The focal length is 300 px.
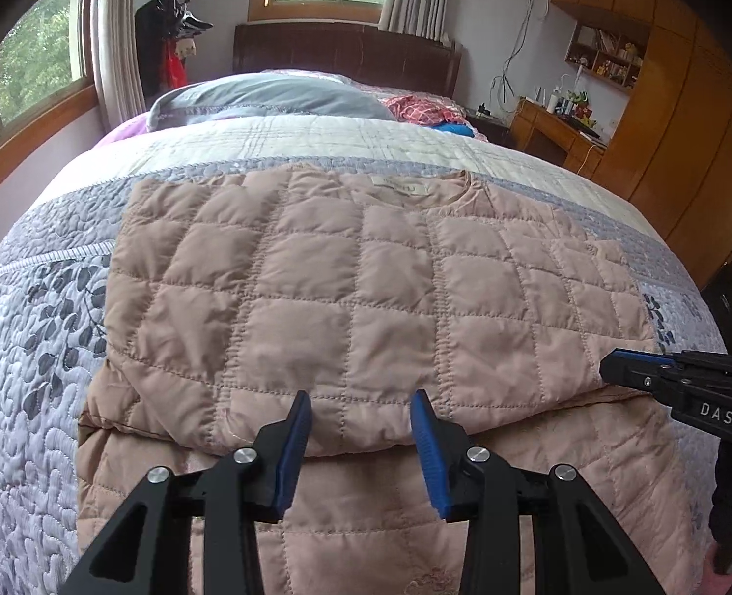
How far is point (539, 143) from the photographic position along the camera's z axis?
2036 millimetres

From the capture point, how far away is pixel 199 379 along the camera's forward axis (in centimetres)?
11.9

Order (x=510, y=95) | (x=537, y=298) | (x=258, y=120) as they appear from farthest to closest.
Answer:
(x=510, y=95) > (x=258, y=120) > (x=537, y=298)

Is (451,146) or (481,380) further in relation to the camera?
(451,146)

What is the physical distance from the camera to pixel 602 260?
0.795 ft

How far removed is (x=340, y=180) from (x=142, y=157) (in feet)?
1.11

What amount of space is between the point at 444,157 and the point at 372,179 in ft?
0.60

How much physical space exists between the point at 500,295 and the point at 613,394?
0.408 feet

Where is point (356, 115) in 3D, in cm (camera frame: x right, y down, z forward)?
(-2.1, -46.5, 67.1)

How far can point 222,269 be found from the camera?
15.3cm

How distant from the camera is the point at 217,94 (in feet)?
1.98

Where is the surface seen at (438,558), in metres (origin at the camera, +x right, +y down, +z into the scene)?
(0.035, 0.118, 0.096)

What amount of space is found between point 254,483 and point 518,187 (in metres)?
0.45

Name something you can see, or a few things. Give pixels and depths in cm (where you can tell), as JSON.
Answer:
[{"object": "wooden desk", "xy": [557, 128], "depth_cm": 176.5}, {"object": "window", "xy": [27, 69]}, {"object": "grey-and-white floral quilt", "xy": [42, 340]}, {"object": "grey pillow", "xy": [272, 101], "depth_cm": 62.7}, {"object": "pale pink quilted jacket", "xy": [361, 290], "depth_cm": 15.7}]

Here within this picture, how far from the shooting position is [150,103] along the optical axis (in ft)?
3.91

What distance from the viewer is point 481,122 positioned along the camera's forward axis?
2.08 m

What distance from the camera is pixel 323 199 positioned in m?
0.21

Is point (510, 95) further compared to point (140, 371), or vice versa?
point (510, 95)
